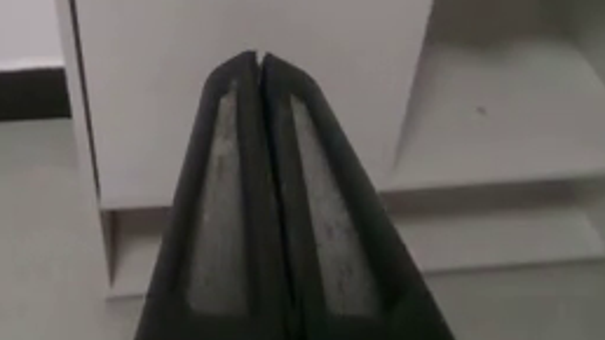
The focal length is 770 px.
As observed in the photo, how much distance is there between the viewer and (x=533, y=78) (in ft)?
2.499

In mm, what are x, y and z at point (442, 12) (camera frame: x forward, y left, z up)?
(817, -142, 164)

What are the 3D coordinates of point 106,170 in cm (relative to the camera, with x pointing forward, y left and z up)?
(55.3, 14.4, 0.0)

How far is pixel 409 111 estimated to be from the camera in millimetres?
712

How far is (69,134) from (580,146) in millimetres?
511

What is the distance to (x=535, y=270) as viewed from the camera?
781 mm

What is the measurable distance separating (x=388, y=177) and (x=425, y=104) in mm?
118

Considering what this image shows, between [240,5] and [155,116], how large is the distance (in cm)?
10.4

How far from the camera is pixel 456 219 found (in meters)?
0.772

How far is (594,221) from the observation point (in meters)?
0.793

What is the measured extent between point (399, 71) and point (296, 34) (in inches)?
3.44

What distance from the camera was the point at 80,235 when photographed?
0.744 metres

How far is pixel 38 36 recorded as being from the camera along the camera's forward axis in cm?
77.2

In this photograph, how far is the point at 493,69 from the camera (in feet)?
2.521

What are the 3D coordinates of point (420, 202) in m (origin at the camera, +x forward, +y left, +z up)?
(0.775, -0.112, -0.030)

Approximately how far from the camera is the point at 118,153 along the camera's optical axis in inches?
21.40
